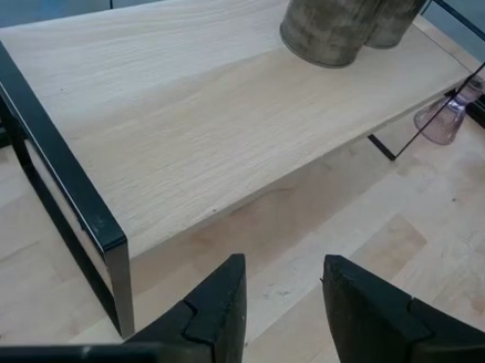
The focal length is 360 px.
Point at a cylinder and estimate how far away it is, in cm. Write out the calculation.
Location: (328, 26)
Opposite edges: (281, 33), (369, 33)
Apparent size = 369 - 281 = 88 px
Actual size ~ 7.4 cm
Depth = focal length * actual size / apparent size = 360 * 7.4 / 88 = 30.3 cm
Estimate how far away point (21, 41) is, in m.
0.245
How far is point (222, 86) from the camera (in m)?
0.271
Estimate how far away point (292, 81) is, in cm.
29.6
